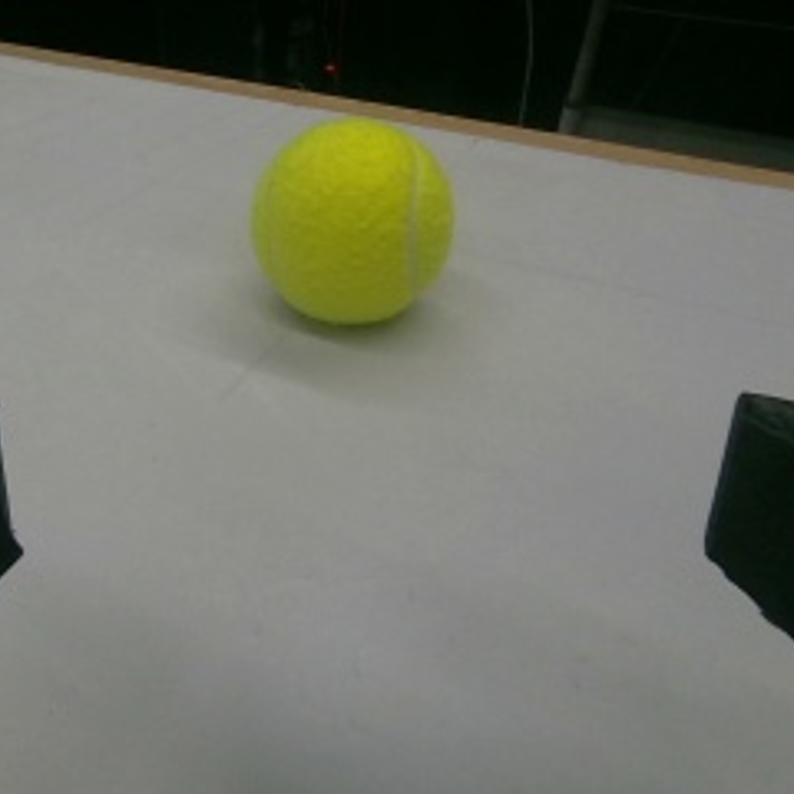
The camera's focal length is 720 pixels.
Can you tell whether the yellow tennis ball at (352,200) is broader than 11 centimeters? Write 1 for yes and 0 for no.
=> 0
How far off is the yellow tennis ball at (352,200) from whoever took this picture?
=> I'd say 21.1 centimeters.
